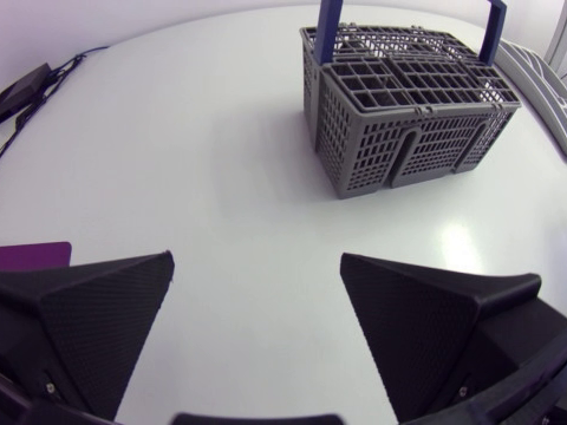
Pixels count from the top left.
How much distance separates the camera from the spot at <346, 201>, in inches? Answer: 10.7
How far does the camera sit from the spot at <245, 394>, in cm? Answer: 18.9
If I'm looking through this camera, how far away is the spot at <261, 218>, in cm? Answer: 26.5
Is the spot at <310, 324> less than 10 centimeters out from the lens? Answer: no
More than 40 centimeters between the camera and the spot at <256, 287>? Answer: no
